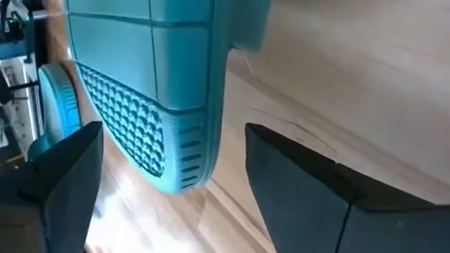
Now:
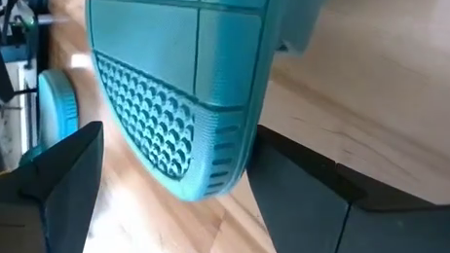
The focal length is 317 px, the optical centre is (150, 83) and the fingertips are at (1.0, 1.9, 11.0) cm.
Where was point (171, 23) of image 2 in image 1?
[133, 38]
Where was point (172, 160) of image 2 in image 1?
[152, 159]
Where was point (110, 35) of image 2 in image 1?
[85, 47]
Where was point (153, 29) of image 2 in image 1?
[120, 42]
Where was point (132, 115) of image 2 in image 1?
[116, 120]
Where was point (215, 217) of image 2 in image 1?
[199, 195]
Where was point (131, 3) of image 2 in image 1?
[101, 19]
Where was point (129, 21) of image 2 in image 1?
[101, 35]
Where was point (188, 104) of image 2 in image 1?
[155, 110]
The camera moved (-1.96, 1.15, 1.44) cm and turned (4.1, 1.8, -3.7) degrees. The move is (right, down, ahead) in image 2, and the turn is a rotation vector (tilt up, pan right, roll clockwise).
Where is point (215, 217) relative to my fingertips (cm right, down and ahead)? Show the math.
Match in image 1: (199, 195)
Lens distortion: small
With the camera's turn undone = (199, 195) rotated by (-4.1, -1.8, 3.7) degrees = (182, 223)
Disparity in x = 182 - 215 = -33 px
Pixels from centre = 182 - 150 = 32 px
Depth = (focal length * move right - pixels from centre * move ahead) / disparity = (317 * (-1.96) - 32 * 1.44) / (-33) = (-621.32 - 46.08) / (-33) = -667.4 / (-33) = 20.2 cm
Right of the camera = (x - centre x) * depth / focal length = (215 - 150) * 20.2 / 317 = 4.1 cm
Down from the camera = (y - centre y) * depth / focal length = (217 - 83) * 20.2 / 317 = 8.5 cm
From the fingertips = (right, down, depth) - fingertips = (4.1, 8.5, 20.2) - (1.0, 1.9, 11.0) = (3.1, 6.6, 9.2) cm
Is that point where the fingertips would close? no
